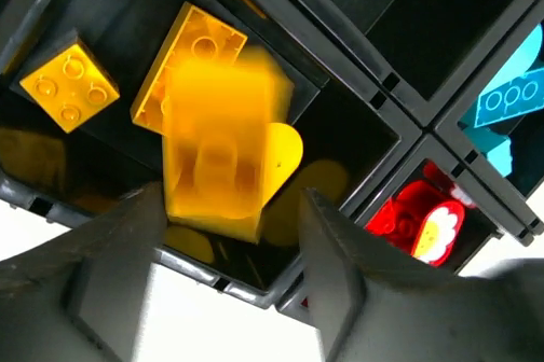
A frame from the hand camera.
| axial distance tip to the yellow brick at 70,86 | 0.064 m. |
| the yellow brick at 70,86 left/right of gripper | Left. |
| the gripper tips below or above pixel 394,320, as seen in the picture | Above. |
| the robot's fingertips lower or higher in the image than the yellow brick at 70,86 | Lower. |
